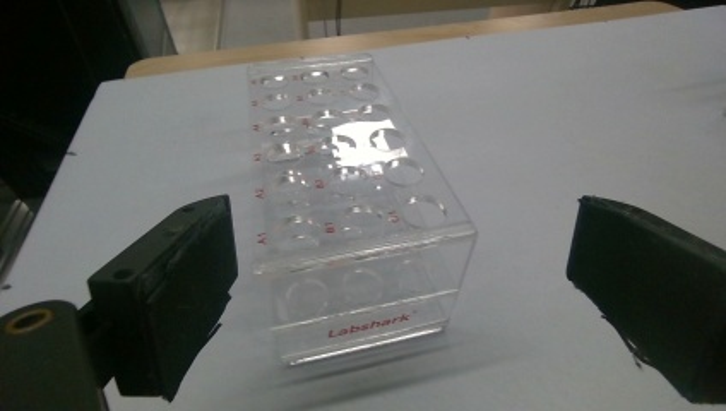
<question>What is the depth value of the spot at (404, 228) in cm? No need to be exact. Return JSON.</question>
<answer>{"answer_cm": 13}</answer>
<question>Out of the spot at (425, 386) and the spot at (690, 119), which one is the farther away? Return JSON.</question>
<answer>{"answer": "spot at (690, 119)"}</answer>
<question>What's the distance from my viewpoint to the spot at (127, 204) in cm? No need to be exact. Return JSON.</question>
<answer>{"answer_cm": 25}</answer>
<question>Which one is less deep in the scene, the spot at (464, 389) or the spot at (177, 370)? Return JSON.</question>
<answer>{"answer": "spot at (177, 370)"}</answer>
<question>Where along the depth axis is the spot at (687, 119), counting from the camera in cm? No need to be exact. Return JSON.</question>
<answer>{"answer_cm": 32}</answer>
<question>I want to know how far the spot at (127, 204) is from the spot at (690, 119). Answer in cm. No need to be exact. Return JSON.</question>
<answer>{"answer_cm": 45}</answer>
